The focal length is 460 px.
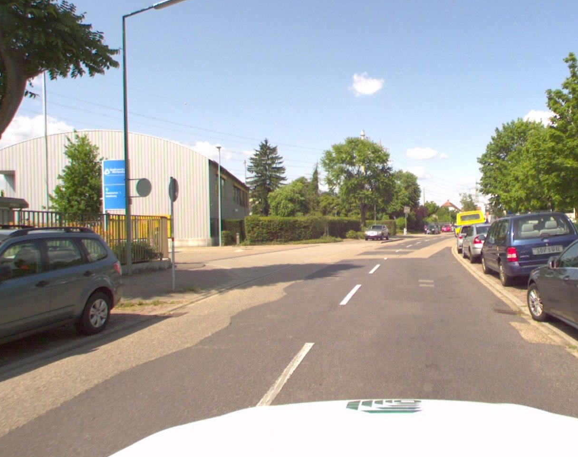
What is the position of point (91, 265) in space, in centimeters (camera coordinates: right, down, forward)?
(-297, 58, 795)

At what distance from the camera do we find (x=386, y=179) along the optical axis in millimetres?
52286

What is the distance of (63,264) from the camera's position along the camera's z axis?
7.72 meters

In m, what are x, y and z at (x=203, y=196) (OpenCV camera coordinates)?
(-6.71, -2.64, 40.32)

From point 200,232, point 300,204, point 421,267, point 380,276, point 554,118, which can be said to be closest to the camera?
point 380,276

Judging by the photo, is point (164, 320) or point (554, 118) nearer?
point (164, 320)

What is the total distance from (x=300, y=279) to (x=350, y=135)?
149 feet

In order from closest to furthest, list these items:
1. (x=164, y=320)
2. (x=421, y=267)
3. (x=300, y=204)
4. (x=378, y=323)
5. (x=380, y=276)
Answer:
1. (x=378, y=323)
2. (x=164, y=320)
3. (x=380, y=276)
4. (x=421, y=267)
5. (x=300, y=204)

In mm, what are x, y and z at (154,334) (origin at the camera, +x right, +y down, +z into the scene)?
(-1890, 1536, 7304)

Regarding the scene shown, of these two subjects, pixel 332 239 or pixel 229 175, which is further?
pixel 229 175

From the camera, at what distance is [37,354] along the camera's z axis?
679 cm

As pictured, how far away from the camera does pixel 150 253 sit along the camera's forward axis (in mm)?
21497

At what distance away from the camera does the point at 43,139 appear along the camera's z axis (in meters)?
20.1

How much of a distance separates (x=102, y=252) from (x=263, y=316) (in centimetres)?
296

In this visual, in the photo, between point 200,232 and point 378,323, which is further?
point 200,232

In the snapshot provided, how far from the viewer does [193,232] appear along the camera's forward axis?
40.3 metres

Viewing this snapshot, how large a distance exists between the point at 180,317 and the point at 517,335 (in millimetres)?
5664

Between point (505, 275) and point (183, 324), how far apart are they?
24.1 ft

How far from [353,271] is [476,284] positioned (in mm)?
4522

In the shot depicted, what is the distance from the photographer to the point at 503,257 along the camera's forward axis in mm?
10119

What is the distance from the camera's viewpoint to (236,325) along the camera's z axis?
7371 millimetres

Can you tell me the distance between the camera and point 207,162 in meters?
40.3

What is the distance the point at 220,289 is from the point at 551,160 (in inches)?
666
